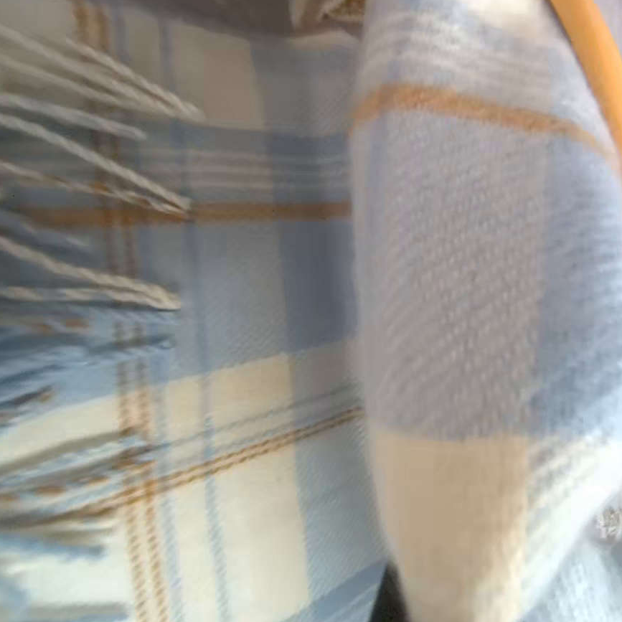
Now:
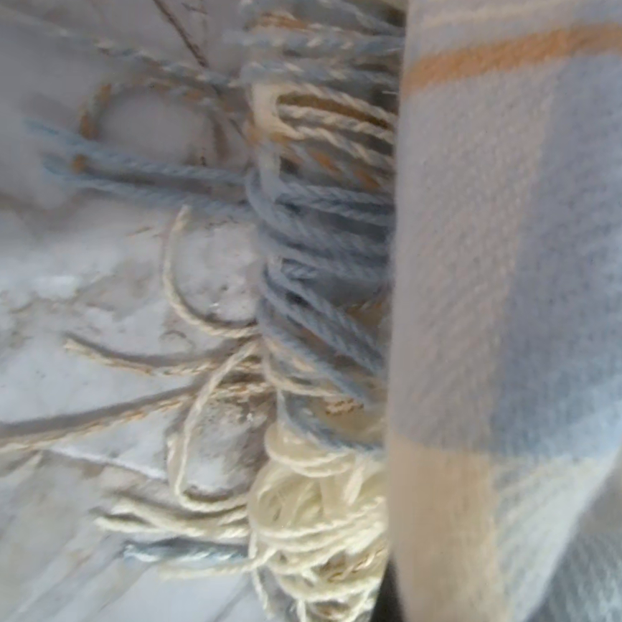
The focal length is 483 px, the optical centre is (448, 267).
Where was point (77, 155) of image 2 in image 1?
out of view
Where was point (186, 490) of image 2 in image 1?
out of view
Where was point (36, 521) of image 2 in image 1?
out of view
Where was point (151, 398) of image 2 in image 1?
out of view
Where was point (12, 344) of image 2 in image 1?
out of view
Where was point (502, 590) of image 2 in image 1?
moved
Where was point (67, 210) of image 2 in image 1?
out of view
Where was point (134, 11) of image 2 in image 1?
out of view
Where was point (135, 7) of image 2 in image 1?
out of view
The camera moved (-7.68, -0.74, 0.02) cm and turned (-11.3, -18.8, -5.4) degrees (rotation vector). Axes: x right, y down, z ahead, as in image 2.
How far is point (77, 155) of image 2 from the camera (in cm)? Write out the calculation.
Match in image 1: out of view, so can't triangulate
Depth by eye ≈ 14.5 cm
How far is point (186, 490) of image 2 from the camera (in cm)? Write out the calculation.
Match in image 1: out of view, so can't triangulate
Depth by eye ≈ 17.2 cm
